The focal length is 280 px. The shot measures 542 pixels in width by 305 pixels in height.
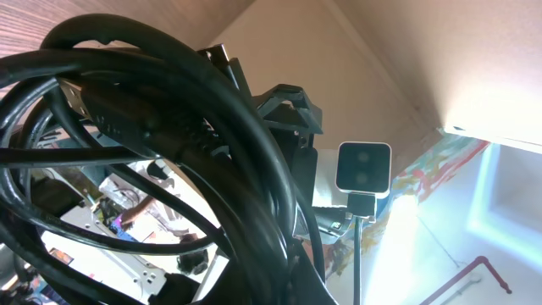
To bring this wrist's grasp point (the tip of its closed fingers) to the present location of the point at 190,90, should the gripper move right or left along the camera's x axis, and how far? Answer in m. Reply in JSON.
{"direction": "left", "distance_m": 0.021}

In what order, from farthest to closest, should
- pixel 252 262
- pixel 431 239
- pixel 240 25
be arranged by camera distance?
pixel 431 239 > pixel 240 25 > pixel 252 262

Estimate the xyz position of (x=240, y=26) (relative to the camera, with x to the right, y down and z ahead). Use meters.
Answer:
(-0.098, -0.402, 0.870)

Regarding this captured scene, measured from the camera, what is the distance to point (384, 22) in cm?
72.1

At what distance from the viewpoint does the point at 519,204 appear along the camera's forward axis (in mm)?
2742

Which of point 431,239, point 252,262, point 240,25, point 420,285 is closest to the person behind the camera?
point 252,262

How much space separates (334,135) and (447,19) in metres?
0.486

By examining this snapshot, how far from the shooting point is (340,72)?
0.909m

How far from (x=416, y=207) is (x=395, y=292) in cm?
91.3

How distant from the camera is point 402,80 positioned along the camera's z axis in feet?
2.889

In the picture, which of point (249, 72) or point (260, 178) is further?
point (249, 72)

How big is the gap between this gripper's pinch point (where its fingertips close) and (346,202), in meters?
0.152

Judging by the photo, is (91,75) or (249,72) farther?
(249,72)

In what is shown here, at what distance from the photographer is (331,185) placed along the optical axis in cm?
24.1

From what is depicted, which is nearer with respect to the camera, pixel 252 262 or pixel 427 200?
pixel 252 262

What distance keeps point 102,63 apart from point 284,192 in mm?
63

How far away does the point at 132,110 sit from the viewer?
0.076 m

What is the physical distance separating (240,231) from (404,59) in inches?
33.78

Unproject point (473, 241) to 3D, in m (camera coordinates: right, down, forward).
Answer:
(2.053, 0.900, 2.758)

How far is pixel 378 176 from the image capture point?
22.0 centimetres

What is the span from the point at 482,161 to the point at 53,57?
3.453 m

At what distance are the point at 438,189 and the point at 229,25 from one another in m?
2.794

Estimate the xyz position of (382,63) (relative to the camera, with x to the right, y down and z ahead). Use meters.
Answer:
(0.366, -0.295, 0.904)

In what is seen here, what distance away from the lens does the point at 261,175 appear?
0.080 meters

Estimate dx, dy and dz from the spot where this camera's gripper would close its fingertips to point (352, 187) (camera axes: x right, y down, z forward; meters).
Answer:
(0.067, -0.006, 0.129)

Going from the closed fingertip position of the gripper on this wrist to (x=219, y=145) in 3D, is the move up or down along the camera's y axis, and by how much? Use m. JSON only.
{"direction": "up", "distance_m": 0.036}

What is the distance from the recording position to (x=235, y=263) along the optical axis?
7.2 centimetres
